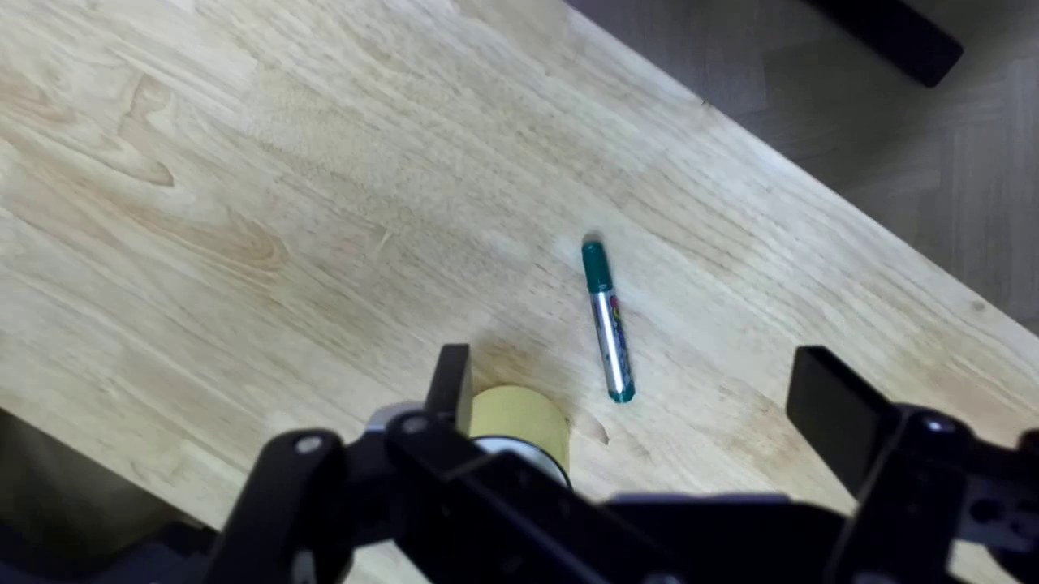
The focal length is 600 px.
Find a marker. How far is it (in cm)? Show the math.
Location: (611, 320)
Opposite edges: (590, 234), (624, 402)
Apparent size = √((624 - 590)² + (402 - 234)²) = 171 px
Actual size ≈ 12.1 cm
Depth = focal length · actual size / apparent size = 600 · 12.1 / 171 = 42.5 cm
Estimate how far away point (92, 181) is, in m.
0.432
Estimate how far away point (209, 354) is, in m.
0.468
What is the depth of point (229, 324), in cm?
45.8
